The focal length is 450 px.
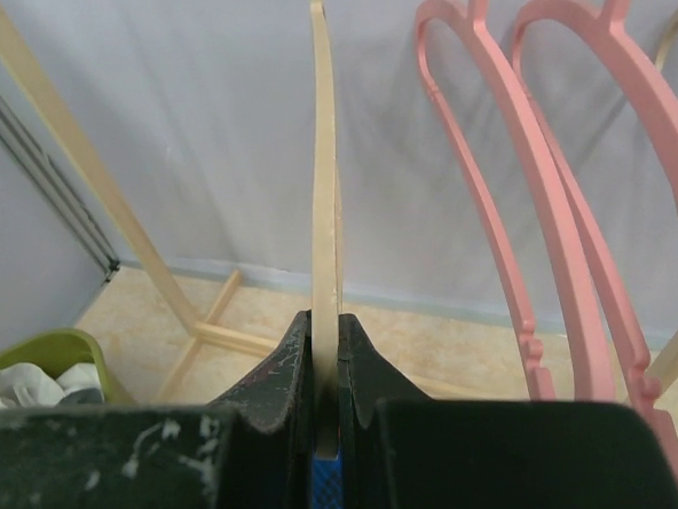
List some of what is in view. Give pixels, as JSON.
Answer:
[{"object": "pale wood-coloured hanger", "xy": [323, 154]}]

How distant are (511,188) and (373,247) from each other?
225mm

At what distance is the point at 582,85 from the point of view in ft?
1.448

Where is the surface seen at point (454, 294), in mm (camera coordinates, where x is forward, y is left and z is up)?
(717, -185, -63)

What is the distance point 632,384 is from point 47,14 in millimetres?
699

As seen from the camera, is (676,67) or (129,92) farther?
(129,92)

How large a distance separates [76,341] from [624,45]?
0.626 meters

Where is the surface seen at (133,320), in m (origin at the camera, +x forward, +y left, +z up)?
(0.786, 0.361, -0.116)

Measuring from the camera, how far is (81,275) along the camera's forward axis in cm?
87.8

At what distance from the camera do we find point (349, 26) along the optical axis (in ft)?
1.527

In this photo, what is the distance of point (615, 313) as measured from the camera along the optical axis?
8.57 inches

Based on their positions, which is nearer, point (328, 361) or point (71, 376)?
point (328, 361)

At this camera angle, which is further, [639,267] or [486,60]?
[639,267]

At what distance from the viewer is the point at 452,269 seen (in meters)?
0.682

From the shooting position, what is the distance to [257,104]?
0.569m

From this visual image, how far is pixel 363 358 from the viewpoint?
4.03 inches

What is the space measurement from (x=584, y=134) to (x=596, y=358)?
1.363ft

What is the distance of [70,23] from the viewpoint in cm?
55.2
